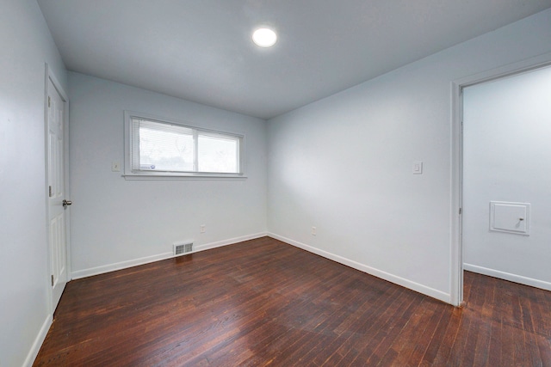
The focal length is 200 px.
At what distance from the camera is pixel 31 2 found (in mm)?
1332

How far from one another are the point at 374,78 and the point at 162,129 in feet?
9.80

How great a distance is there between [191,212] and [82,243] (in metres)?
1.28

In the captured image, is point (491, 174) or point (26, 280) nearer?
point (26, 280)

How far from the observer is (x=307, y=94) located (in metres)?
2.92

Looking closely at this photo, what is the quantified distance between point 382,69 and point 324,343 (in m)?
2.74

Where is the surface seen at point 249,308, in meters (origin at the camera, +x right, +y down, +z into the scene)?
(-0.24, 1.15, 1.84)

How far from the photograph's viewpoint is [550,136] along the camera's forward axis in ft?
6.87

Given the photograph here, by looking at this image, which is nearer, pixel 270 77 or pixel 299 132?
pixel 270 77

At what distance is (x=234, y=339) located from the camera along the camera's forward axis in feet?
4.85

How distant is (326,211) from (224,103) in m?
2.39

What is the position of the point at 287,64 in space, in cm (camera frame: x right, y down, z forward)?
(14, -130, 217)

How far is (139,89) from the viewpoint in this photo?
2734mm

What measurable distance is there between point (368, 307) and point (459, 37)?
255 centimetres

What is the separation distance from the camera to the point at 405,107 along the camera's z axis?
7.19 feet

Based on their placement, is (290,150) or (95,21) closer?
(95,21)

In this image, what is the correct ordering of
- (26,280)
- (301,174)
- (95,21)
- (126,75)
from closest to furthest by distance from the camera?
(26,280) → (95,21) → (126,75) → (301,174)

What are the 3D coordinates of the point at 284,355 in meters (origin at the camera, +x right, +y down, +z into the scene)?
(0.06, 1.16, 1.34)

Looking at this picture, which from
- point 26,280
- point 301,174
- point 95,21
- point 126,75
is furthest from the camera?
point 301,174

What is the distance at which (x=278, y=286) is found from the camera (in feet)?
7.25

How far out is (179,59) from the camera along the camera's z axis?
81.7 inches

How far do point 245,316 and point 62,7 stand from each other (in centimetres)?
279

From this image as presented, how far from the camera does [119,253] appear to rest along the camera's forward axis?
2592mm
